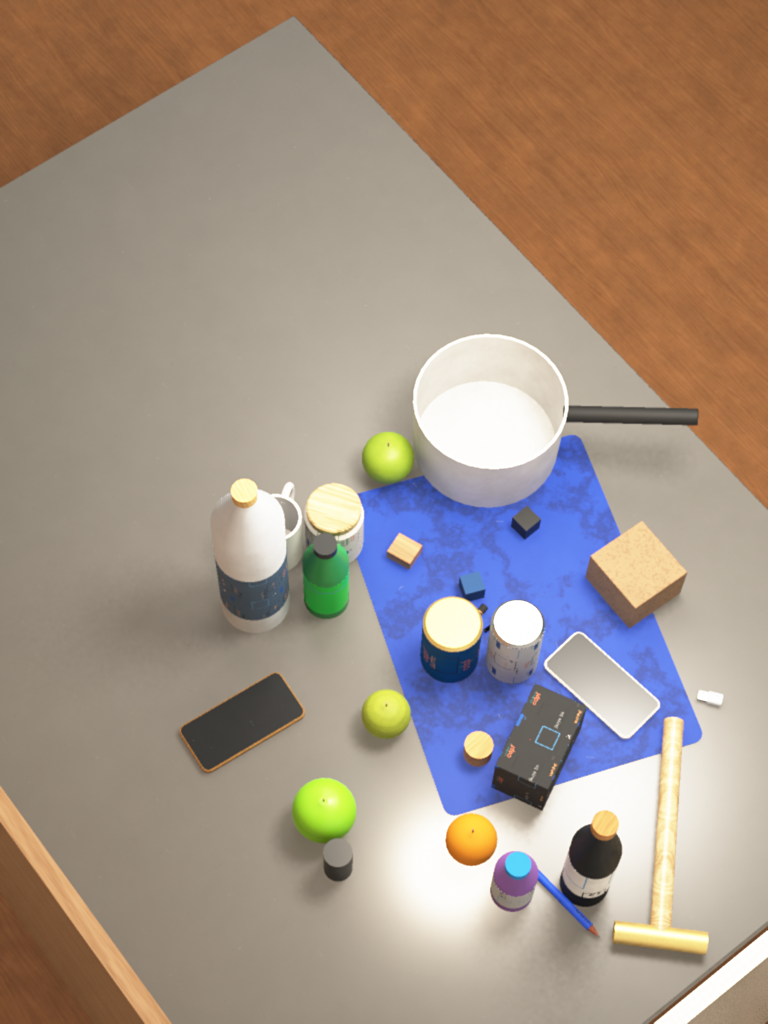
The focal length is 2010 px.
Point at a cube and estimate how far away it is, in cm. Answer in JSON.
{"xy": [525, 522], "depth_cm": 262.4}
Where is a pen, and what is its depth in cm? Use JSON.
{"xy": [567, 904], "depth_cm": 241.3}
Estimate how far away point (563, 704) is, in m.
2.452
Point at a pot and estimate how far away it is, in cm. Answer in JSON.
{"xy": [502, 419], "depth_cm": 271.9}
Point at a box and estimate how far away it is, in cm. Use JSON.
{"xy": [538, 746], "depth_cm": 242.7}
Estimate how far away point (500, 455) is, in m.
2.694
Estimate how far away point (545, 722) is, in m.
2.441
